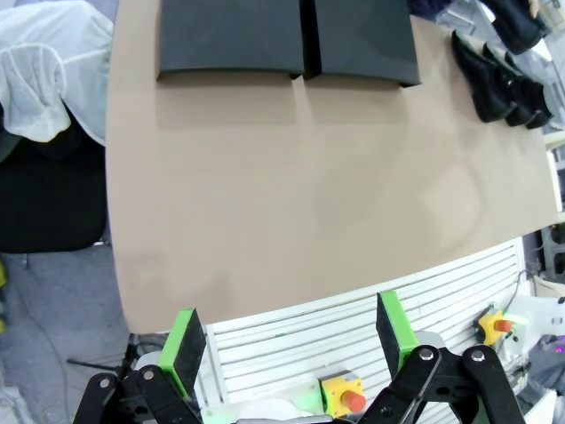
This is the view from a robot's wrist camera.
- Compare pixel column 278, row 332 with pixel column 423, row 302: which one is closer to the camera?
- Pixel column 278, row 332.
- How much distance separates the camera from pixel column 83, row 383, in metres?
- Around 1.026 m.
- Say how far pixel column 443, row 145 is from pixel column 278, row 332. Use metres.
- Around 0.515 m.
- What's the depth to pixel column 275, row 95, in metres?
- Around 0.506 m.
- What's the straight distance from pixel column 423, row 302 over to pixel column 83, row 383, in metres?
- Around 1.312 m.
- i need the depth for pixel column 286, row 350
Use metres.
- Around 0.594 m.
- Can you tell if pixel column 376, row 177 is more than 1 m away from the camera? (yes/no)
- No.
